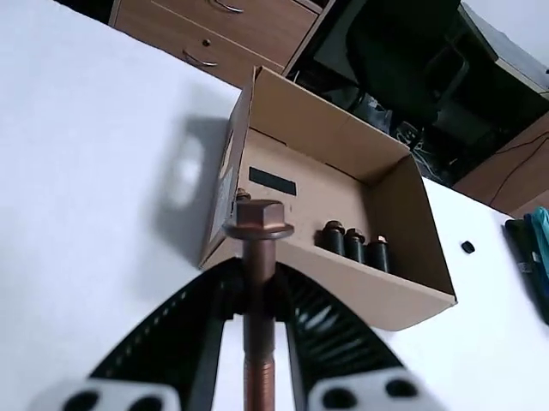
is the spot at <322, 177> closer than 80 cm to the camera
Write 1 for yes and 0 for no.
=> 1
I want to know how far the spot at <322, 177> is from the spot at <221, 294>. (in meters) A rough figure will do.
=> About 0.31 m, straight-line.
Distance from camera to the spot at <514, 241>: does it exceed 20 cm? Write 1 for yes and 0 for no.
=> 1
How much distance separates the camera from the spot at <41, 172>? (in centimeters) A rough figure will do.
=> That's 26 cm.
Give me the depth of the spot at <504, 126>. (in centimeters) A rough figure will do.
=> About 223 cm.
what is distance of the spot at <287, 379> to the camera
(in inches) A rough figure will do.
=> That's 10 in.
